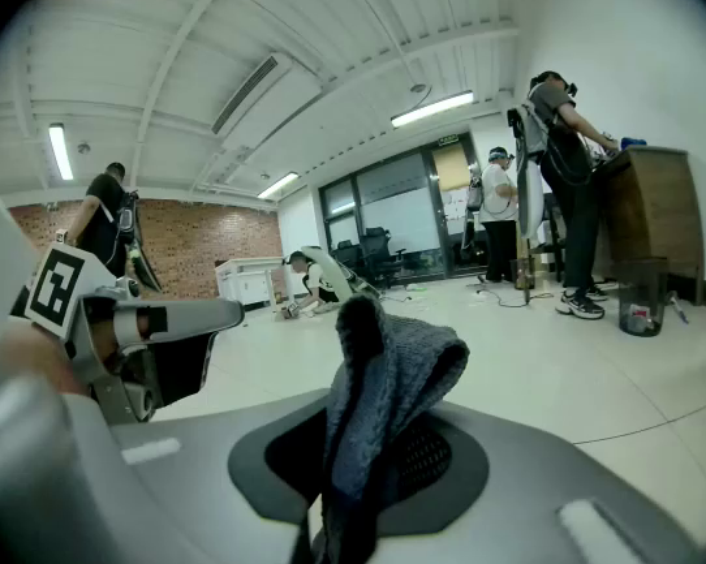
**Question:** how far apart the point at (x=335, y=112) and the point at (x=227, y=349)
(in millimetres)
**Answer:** about 3386 millimetres

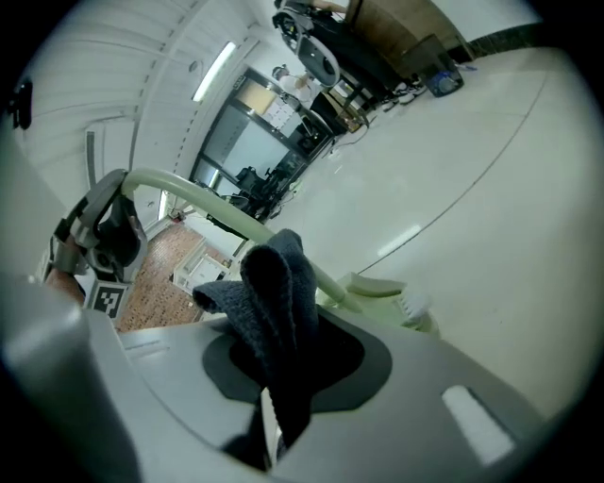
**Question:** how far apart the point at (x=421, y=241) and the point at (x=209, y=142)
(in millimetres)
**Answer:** about 4539 millimetres

